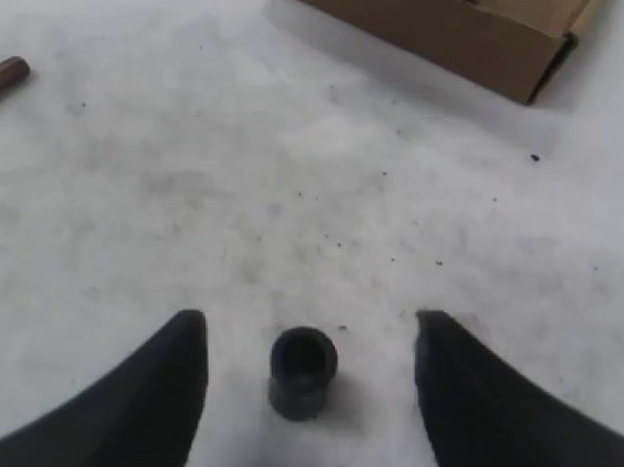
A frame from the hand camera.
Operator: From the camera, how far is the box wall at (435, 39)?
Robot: about 23.3 centimeters
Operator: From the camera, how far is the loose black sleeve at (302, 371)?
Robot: about 13.7 centimeters
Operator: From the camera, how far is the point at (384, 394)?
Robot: about 16.2 centimeters
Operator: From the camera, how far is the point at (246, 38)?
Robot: about 24.8 centimeters
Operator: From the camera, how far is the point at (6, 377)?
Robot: about 15.4 centimeters
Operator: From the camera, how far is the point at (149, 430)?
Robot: about 8.3 centimeters
